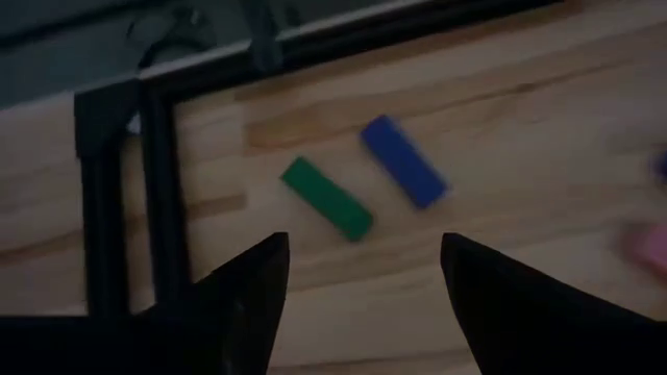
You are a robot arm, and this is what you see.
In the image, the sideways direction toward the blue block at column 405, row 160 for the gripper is right.
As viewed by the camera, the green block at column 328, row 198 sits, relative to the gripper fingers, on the left.
